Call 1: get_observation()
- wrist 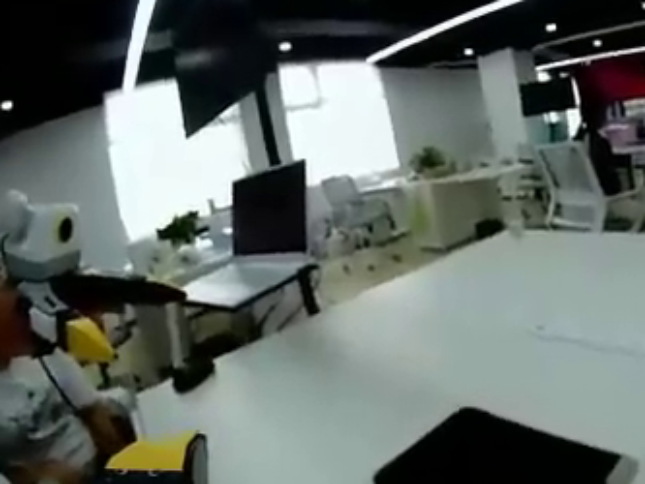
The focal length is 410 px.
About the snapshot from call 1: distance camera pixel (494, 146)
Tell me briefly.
Pixel (494, 146) sits 20.2 feet from the camera.
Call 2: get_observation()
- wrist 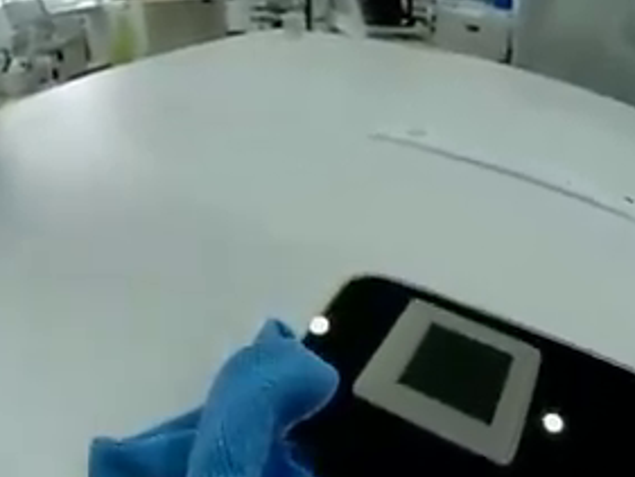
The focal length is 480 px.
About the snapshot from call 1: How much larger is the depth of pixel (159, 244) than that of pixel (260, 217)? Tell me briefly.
The range offset of pixel (159, 244) beyond pixel (260, 217) is 5.3 feet.
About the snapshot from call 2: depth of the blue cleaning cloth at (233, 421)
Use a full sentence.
Measured from the camera, the blue cleaning cloth at (233, 421) is 0.4 feet away.
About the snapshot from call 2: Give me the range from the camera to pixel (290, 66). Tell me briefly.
Measured from the camera, pixel (290, 66) is 2.2 feet away.
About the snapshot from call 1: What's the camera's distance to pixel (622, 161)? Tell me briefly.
The distance from the camera to pixel (622, 161) is 7.4 feet.
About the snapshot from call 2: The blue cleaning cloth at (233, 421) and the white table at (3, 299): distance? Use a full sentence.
The estimated distance from the white table at (3, 299) to the blue cleaning cloth at (233, 421) is 0.5 feet.
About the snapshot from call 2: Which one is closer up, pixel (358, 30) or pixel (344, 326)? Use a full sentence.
Checking pixel (358, 30) against pixel (344, 326), the one with less depth is pixel (344, 326).
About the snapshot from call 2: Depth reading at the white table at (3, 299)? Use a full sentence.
The white table at (3, 299) appears at a camera distance of 0.6 feet.
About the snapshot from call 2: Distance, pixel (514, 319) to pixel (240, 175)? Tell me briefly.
Between pixel (514, 319) and pixel (240, 175), the distance is 0.7 feet.
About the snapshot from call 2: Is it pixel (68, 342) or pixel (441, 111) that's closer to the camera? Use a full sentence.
Between pixel (68, 342) and pixel (441, 111), the lens is nearest to pixel (68, 342).
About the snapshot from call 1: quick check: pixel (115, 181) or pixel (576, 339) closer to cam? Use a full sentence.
Between pixel (115, 181) and pixel (576, 339), the one that comes first in depth is pixel (576, 339).
